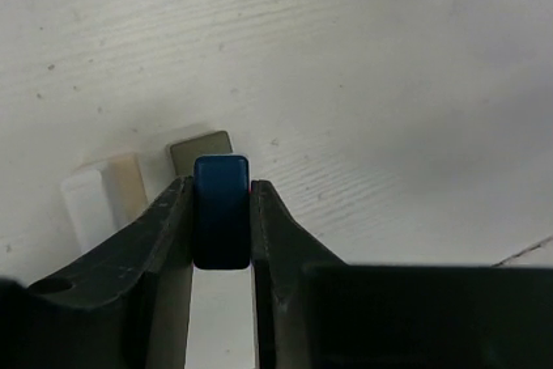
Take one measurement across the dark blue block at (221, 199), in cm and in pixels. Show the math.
True span ~ 3.1 cm
Edges: (221, 156), (221, 268)
Apparent span = 268 - 156 = 112 px
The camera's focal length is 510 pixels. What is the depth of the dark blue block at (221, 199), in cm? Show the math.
Distance = focal length * true span / apparent span = 510 * 3.1 / 112 = 14.1 cm
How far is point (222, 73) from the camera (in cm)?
27.5
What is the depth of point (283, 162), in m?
0.28
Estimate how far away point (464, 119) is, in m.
0.31
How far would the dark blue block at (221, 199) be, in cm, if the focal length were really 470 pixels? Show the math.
Distance = focal length * true span / apparent span = 470 * 3.1 / 112 = 13.0 cm
